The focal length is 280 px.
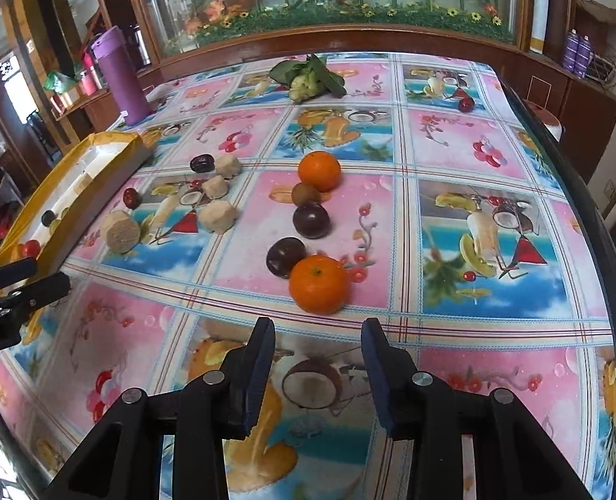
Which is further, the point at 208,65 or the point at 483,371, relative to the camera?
the point at 208,65

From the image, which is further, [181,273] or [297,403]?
[181,273]

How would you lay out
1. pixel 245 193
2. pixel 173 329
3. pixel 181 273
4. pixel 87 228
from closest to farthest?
pixel 173 329, pixel 181 273, pixel 245 193, pixel 87 228

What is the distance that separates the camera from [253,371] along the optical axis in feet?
0.27

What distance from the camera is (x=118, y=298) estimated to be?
0.650 ft

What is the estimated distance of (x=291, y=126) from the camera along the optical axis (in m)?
0.31

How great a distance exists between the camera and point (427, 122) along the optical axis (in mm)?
290

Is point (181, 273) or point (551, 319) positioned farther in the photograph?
point (181, 273)

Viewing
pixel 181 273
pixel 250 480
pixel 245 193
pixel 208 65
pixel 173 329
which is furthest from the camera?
pixel 208 65

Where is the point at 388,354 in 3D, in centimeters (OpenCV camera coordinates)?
(2.8, 3.6, 8.9)

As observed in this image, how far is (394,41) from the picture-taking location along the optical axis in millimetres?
880

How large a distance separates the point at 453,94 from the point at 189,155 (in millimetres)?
386

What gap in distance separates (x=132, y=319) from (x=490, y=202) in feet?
1.02

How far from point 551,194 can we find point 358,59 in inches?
14.88

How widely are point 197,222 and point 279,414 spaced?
0.17 m

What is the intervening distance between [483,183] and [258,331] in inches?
9.16

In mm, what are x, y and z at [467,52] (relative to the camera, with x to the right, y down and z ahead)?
(661, -837, 814)

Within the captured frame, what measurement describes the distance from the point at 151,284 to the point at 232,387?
16.5 centimetres

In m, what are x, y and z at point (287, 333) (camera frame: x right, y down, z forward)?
(-0.013, 0.051, 0.164)

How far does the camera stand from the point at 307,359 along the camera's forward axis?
6.03 inches

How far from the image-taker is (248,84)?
0.43 meters

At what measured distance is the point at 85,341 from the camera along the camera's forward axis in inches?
6.87

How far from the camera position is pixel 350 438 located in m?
0.12
